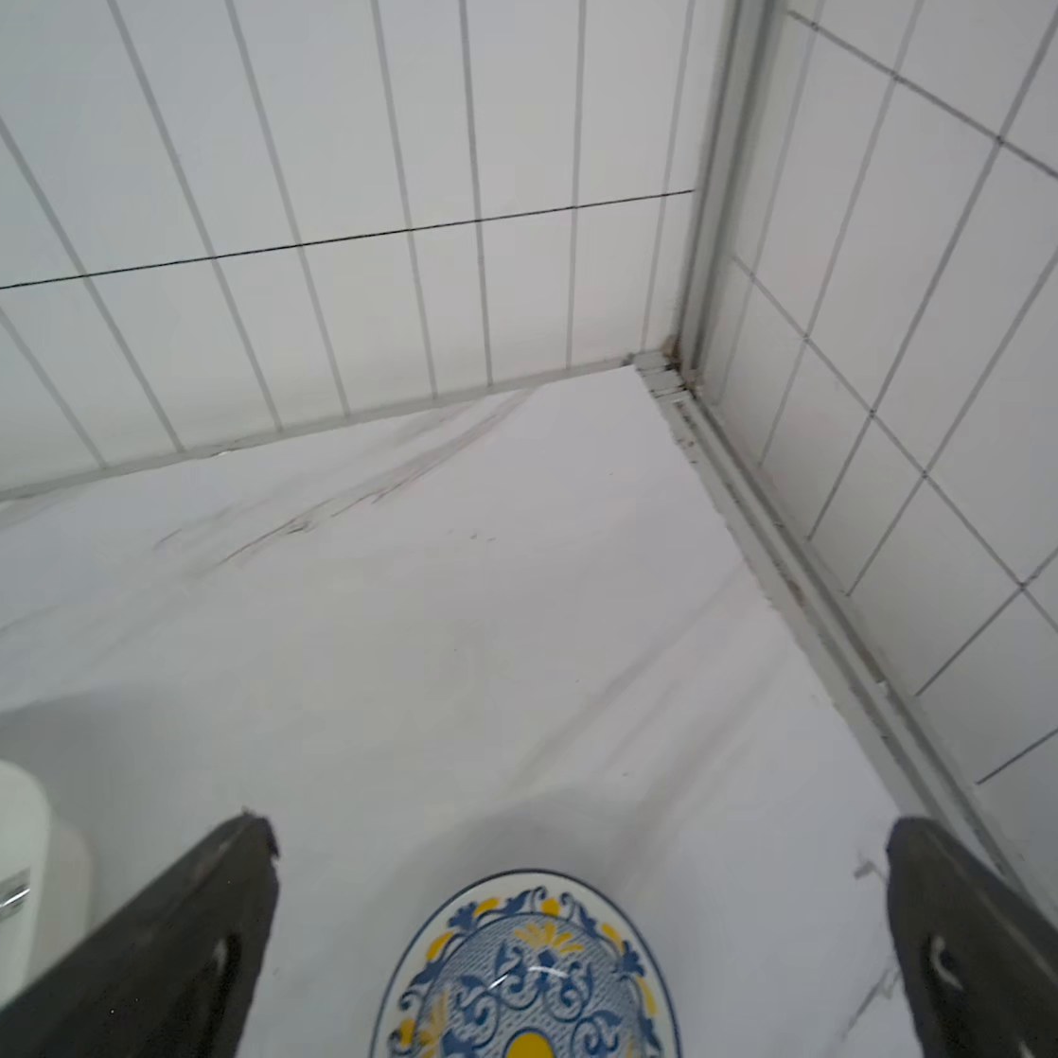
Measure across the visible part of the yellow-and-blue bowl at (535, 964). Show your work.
Physical size ~ 10.9 cm
Opposite edges: (397, 963), (657, 963)
Size in pixels = 657 - 397 = 260 px
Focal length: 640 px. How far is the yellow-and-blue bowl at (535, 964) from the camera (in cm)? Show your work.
Distance from the camera = focal length * physical size / size in pixels = 640 * 10.9 / 260 = 26.8 cm
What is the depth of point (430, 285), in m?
0.511
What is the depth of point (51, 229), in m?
0.406
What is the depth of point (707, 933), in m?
0.318
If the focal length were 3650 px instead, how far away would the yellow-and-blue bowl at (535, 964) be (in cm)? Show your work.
Distance from the camera = focal length * physical size / size in pixels = 3650 * 10.9 / 260 = 153.0 cm
